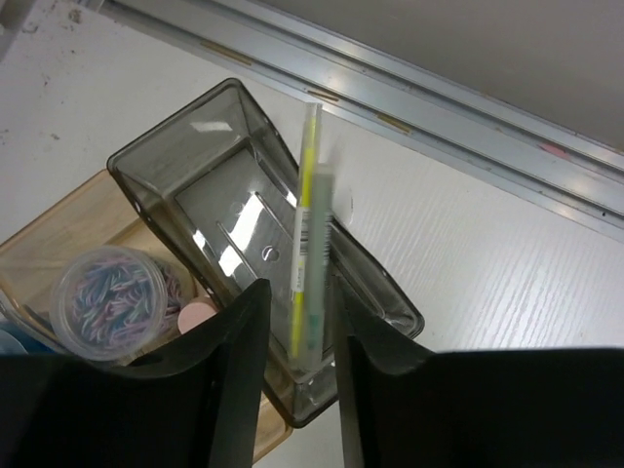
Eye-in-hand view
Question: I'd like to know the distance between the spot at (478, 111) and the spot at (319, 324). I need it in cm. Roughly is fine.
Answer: 19 cm.

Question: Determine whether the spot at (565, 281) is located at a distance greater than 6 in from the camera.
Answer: Yes.

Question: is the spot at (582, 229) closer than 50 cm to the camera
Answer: Yes.

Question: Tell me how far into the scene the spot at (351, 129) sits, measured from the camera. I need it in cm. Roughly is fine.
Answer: 26 cm.

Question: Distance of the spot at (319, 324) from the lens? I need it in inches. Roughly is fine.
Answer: 8 in.

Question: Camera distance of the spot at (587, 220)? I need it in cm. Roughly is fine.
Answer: 25 cm.

